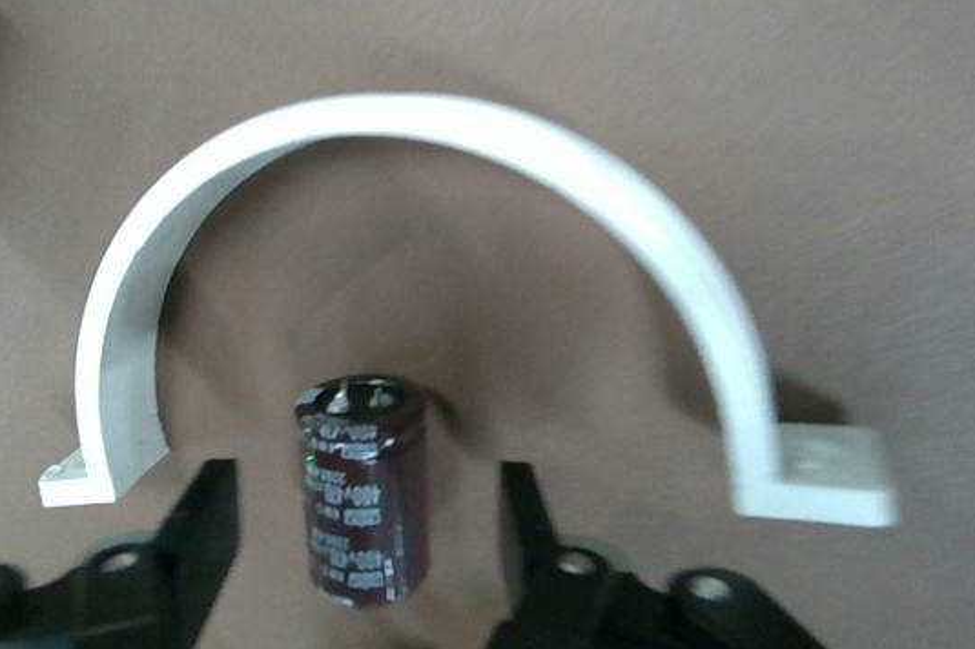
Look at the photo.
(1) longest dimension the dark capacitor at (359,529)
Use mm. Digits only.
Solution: 50
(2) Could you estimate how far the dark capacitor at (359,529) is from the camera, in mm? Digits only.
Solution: 150
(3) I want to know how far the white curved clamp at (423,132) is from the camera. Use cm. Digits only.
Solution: 13.6
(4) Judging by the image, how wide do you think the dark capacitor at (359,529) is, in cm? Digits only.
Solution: 2.7
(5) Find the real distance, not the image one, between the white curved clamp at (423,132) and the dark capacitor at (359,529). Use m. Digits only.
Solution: 0.084
